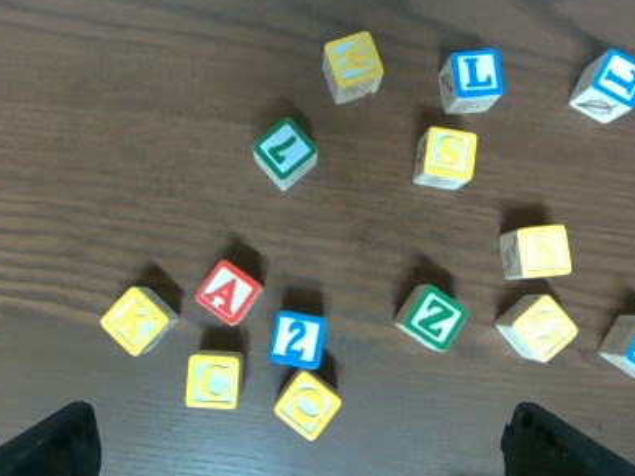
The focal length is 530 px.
1. distance from camera to the spot at pixel (172, 113)? In mm, please. Format: JSON
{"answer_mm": 356}
2. I'd like the distance from the camera to the spot at pixel (274, 175). In mm, please. Format: JSON
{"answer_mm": 331}
3. Between the spot at pixel (477, 71) and the spot at pixel (243, 465), how far is it? In mm, please. Format: JSON
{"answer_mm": 287}
4. In this image, is the spot at pixel (326, 113) over 800 millimeters away from the camera? Format: JSON
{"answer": false}
5. Where along the depth axis is the spot at pixel (401, 336), counting from the camera? In mm, please. Format: JSON
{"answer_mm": 345}
6. What's the depth of the spot at pixel (477, 71) in this frame? In mm, please. Format: JSON
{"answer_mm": 336}
7. Length of the straight line joining the spot at pixel (573, 280) and the spot at pixel (274, 175)? In mm, please. Format: JSON
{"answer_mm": 207}
